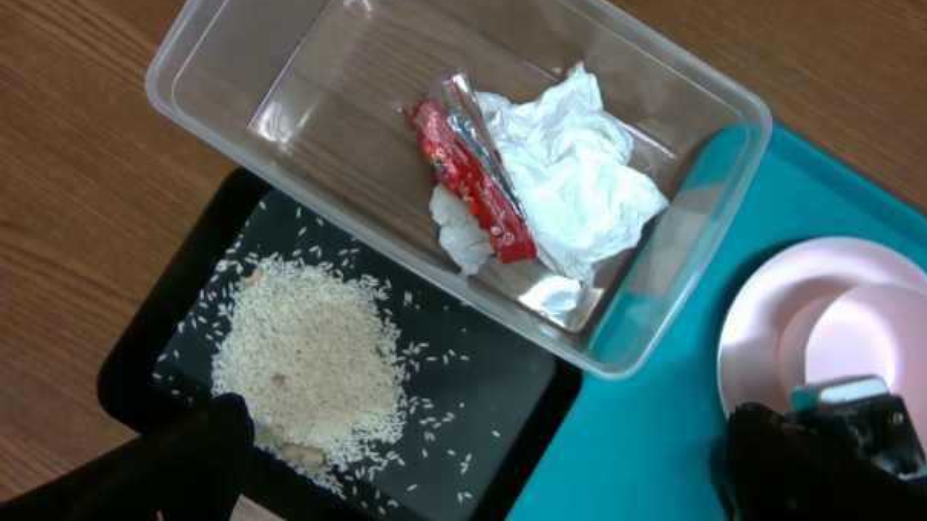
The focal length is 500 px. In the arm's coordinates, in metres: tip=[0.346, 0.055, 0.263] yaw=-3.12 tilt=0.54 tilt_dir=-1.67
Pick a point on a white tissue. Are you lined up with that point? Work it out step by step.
White tissue: pixel (590, 199)
Spot straight below the gripper: (462, 321)
Gap right in the picture ≈ 0.087 m
Gap up in the picture ≈ 0.087 m
Picture right, in the arm's axes = (cos(yaw), sin(yaw)) = (cos(-3.12), sin(-3.12)) = (-1.000, -0.022)
Picture up, in the arm's axes = (-sin(yaw), cos(yaw)) = (0.022, -1.000)
Move = gap right * picture right + gap up * picture up = 0.087 * (-1.000, -0.022) + 0.087 * (0.022, -1.000) = (-0.085, -0.089) m
Goal = tip + move = (0.346, 0.055) + (-0.085, -0.089) = (0.261, -0.034) m
Distance to move = sqrt((-0.085)^2 + (-0.089)^2) = 0.123 m
Lined up (within 0.02 m)? 0.123 >= 0.02, so no
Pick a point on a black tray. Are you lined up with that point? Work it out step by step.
Black tray: pixel (515, 385)
Spot straight below the gripper: (462, 321)
Gap right in the picture ≈ 0.039 m
Gap up in the picture ≈ -0.046 m
Picture right, in the arm's axes = (cos(yaw), sin(yaw)) = (cos(-3.12), sin(-3.12)) = (-1.000, -0.022)
Picture up, in the arm's axes = (-sin(yaw), cos(yaw)) = (0.022, -1.000)
Move = gap right * picture right + gap up * picture up = 0.039 * (-1.000, -0.022) + (-0.046) * (0.022, -1.000) = (-0.040, 0.045) m
Goal = tip + move = (0.346, 0.055) + (-0.040, 0.045) = (0.306, 0.100) m
Distance to move = sqrt((-0.040)^2 + 0.045^2) = 0.060 m
Lined up (within 0.02 m)? 0.060 >= 0.02, so no
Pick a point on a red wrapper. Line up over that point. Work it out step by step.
Red wrapper: pixel (461, 154)
Spot straight below the gripper: (462, 321)
Gap right in the picture ≈ -0.003 m
Gap up in the picture ≈ 0.111 m
Picture right, in the arm's axes = (cos(yaw), sin(yaw)) = (cos(-3.12), sin(-3.12)) = (-1.000, -0.022)
Picture up, in the arm's axes = (-sin(yaw), cos(yaw)) = (0.022, -1.000)
Move = gap right * picture right + gap up * picture up = -0.003 * (-1.000, -0.022) + 0.111 * (0.022, -1.000) = (0.005, -0.111) m
Goal = tip + move = (0.346, 0.055) + (0.005, -0.111) = (0.351, -0.056) m
Distance to move = sqrt(0.005^2 + (-0.111)^2) = 0.111 m
Lined up before moving (within 0.02 m)? 0.111 >= 0.02, so no
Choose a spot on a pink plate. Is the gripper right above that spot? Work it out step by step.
Pink plate: pixel (829, 265)
Spot straight below the gripper: (462, 321)
Gap right in the picture ≈ 0.270 m
Gap up in the picture ≈ 0.043 m
Picture right, in the arm's axes = (cos(yaw), sin(yaw)) = (cos(-3.12), sin(-3.12)) = (-1.000, -0.022)
Picture up, in the arm's axes = (-sin(yaw), cos(yaw)) = (0.022, -1.000)
Move = gap right * picture right + gap up * picture up = 0.270 * (-1.000, -0.022) + 0.043 * (0.022, -1.000) = (-0.269, -0.049) m
Goal = tip + move = (0.346, 0.055) + (-0.269, -0.049) = (0.077, 0.006) m
Distance to move = sqrt((-0.269)^2 + (-0.049)^2) = 0.273 m
Lined up (within 0.02 m)? 0.273 >= 0.02, so no
